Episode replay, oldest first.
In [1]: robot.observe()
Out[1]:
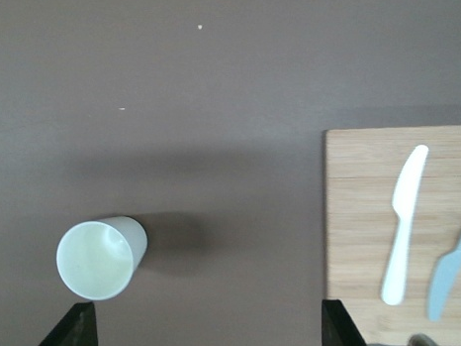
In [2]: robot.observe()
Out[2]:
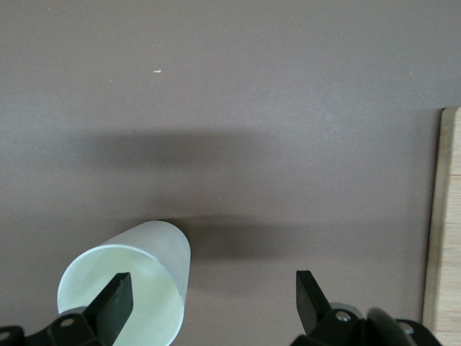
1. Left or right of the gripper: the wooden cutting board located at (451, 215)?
Right!
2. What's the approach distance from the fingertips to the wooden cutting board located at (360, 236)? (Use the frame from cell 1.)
I'd say 24.2 centimetres.
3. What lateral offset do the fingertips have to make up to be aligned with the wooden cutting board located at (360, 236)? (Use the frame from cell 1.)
Roughly 14.9 centimetres to the right for the wooden cutting board located at (360, 236).
